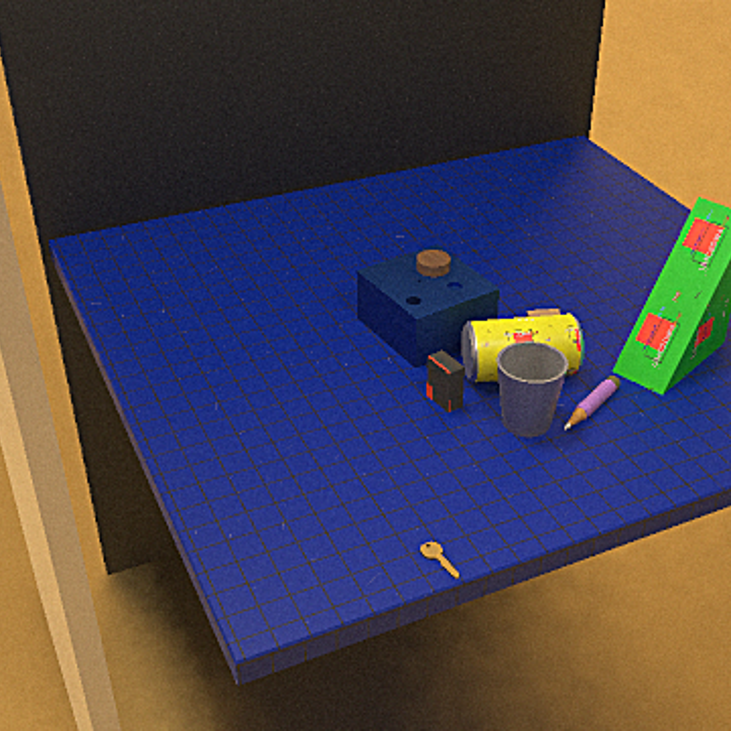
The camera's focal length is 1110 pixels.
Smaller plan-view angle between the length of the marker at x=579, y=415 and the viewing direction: 40 degrees
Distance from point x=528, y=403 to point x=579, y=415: 74 millimetres
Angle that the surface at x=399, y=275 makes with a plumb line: 90 degrees
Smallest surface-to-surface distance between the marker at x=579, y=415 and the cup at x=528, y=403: 15 millimetres
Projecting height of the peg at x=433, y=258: 13 millimetres
